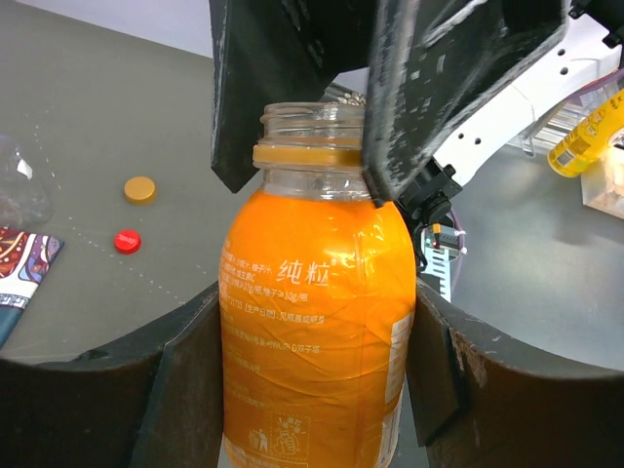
Operator: To slide the bottle at 317,268 toward the red cap at 127,239, which way should I push it, left or right, from the camera's view?
Robot: left
Operator: For the red cap at 127,239 and the bottle at 317,268 to be equally far from the camera by moving only the bottle at 317,268, should the bottle at 317,268 go away from the camera or toward the camera?
Robot: away from the camera
Operator: After exchanging the positions of the bottle at 317,268 and the red cap at 127,239, would the camera see the red cap at 127,239 as the more distant of the two?
Robot: no
Operator: Suppose a robot must pull the red cap at 127,239, not push it, so it lines up with the image centre. Which side of the red cap at 127,239 should the gripper hold, right or left?
Robot: right
